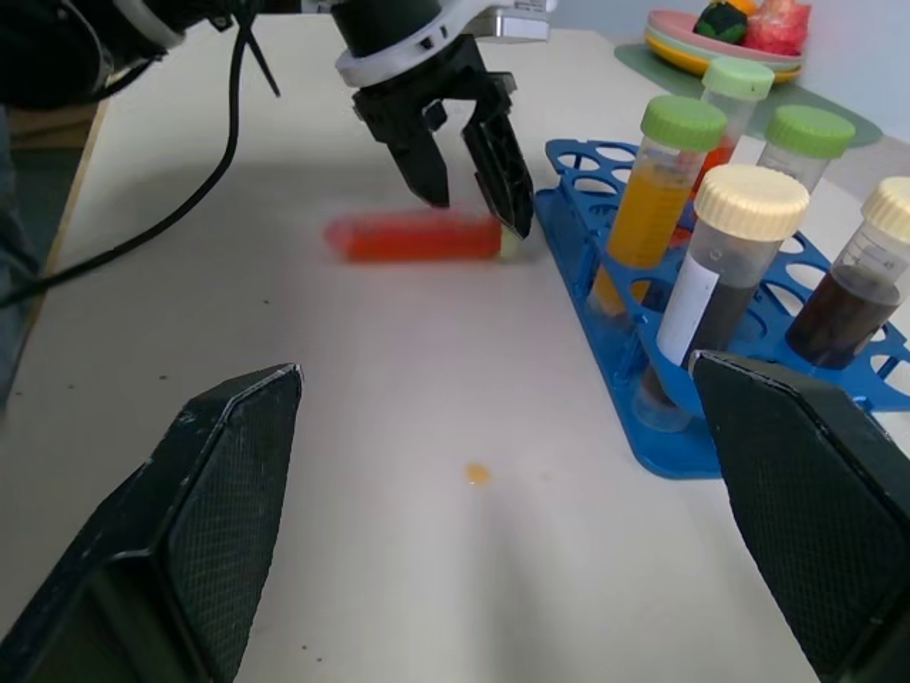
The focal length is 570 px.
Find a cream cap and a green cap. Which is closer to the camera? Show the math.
Cream cap: pixel (750, 202), depth ≈ 17.7 cm
Green cap: pixel (806, 131), depth ≈ 24.0 cm
Depths: 17.7 < 24.0
Closer to the camera: cream cap
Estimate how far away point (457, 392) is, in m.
0.262
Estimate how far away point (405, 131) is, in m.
0.293
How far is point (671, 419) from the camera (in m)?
0.244
